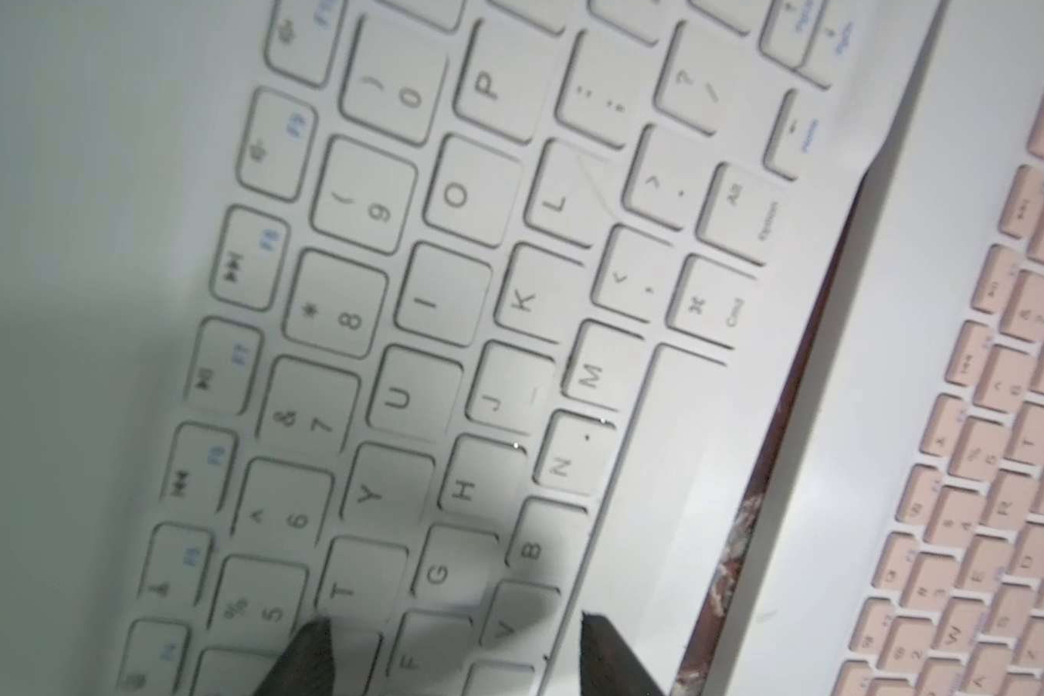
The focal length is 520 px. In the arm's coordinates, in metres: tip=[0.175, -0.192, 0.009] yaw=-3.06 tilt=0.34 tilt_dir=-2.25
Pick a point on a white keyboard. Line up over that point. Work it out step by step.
White keyboard: pixel (435, 283)
Where the gripper would land: (453, 637)
Gap right in the picture ~ -0.002 m
Gap up in the picture ~ 0.060 m
Picture right, in the arm's axes = (cos(yaw), sin(yaw)) = (cos(-3.06), sin(-3.06)) = (-0.997, -0.082)
Picture up, in the arm's axes = (-sin(yaw), cos(yaw)) = (0.082, -0.997)
Move = gap right * picture right + gap up * picture up = -0.002 * (-0.997, -0.082) + 0.060 * (0.082, -0.997) = (0.007, -0.060) m
Target = tip + move = (0.175, -0.192) + (0.007, -0.060) = (0.182, -0.252) m
Distance to move = sqrt(0.007**2 + (-0.060)**2) = 0.060 m
Lined up already (within 0.02 m)? 0.060 >= 0.02, so no
